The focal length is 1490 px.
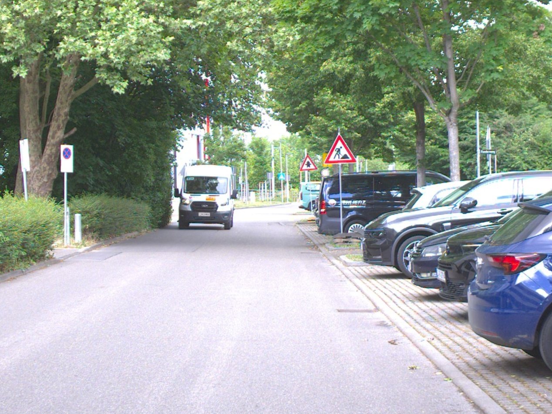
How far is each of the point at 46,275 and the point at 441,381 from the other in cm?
1564

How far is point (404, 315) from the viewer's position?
59.4 feet

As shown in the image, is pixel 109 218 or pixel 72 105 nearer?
pixel 109 218

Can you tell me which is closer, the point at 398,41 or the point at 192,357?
the point at 192,357

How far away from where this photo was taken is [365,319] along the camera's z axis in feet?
59.1

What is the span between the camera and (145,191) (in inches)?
2137

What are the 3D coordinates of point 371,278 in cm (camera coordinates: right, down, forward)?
(164, 120, 2542)

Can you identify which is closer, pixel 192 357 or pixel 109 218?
pixel 192 357

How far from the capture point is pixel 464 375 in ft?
40.1

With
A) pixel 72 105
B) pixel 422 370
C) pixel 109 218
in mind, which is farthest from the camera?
pixel 72 105

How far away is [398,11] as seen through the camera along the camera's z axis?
91.2 feet

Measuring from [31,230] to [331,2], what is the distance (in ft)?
25.4

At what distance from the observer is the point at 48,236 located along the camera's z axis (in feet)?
91.8

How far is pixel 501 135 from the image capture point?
73383 mm

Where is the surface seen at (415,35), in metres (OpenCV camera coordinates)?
(3.22, -3.95, 34.49)

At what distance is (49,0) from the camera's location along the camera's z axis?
35.6 metres

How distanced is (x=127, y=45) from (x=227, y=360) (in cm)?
2273

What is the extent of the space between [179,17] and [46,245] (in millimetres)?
17392

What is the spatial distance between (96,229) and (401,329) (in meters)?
22.9

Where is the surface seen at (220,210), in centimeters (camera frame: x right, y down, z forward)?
(-208, 14, 5662)

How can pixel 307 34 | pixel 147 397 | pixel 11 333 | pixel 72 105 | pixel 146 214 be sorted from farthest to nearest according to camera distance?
pixel 146 214, pixel 72 105, pixel 307 34, pixel 11 333, pixel 147 397

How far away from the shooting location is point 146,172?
166ft

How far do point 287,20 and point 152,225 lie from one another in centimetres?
1571
